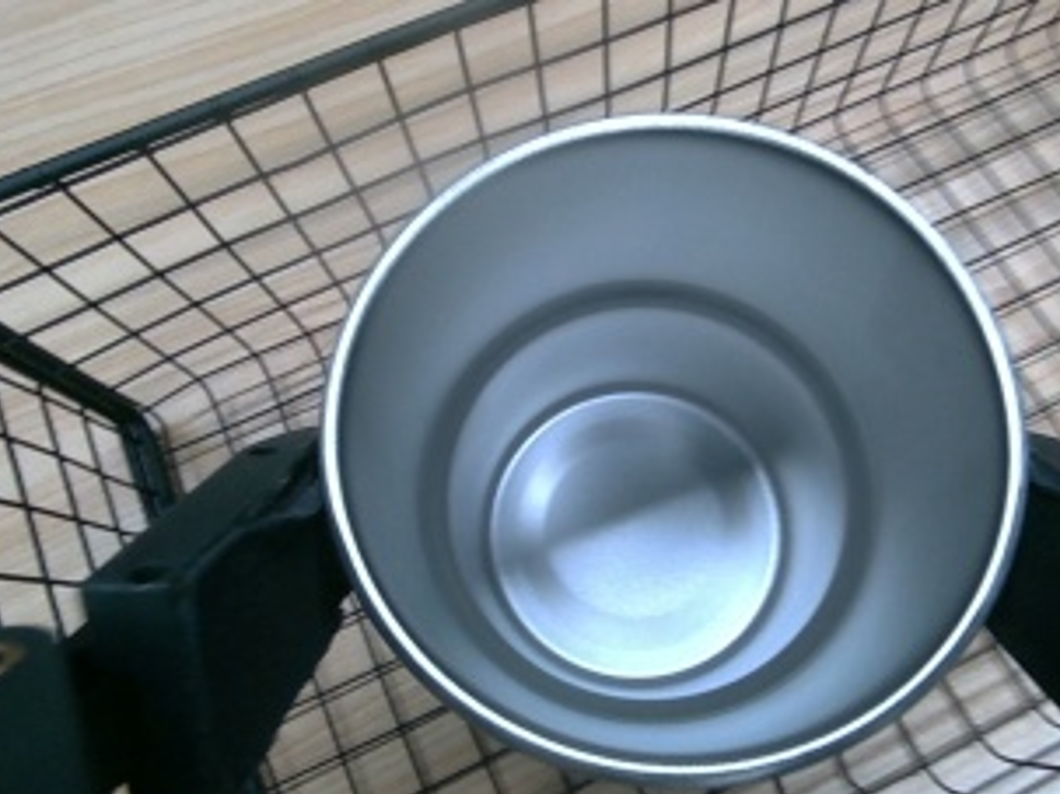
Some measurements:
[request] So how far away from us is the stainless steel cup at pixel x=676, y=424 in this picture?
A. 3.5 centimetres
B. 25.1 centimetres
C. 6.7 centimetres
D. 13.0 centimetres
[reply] D
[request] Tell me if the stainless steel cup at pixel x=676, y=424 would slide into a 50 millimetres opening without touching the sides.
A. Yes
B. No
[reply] B
